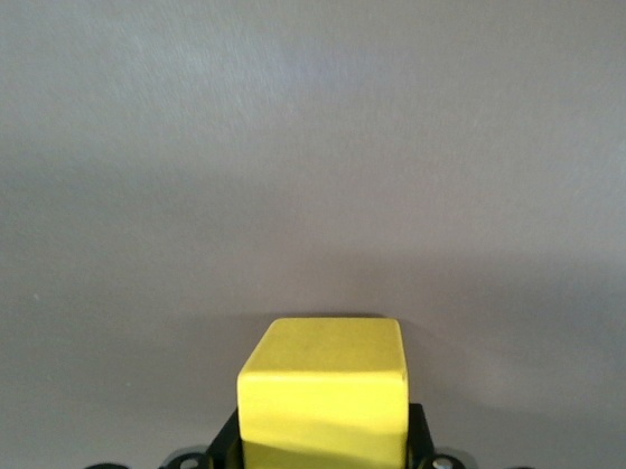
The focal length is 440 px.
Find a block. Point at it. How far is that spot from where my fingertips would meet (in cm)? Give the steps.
Where the fingertips would meet: pixel (332, 428), depth ~ 16.4 cm
Block: pixel (321, 385), depth ~ 12.7 cm
Forward = object depth - fingertip depth = 12.7 - 16.4 = -3.7 cm
Right of the fingertips ~ -0.1 cm
Down from the fingertips ~ -2.6 cm
Straight-line distance = sqrt(forward**2 + right**2 + down**2) = sqrt((-3.7)**2 + (-0.1)**2 + (-2.6)**2) = 4.5 cm
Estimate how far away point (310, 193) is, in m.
0.168
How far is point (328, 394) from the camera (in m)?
0.128
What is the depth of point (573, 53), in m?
0.153
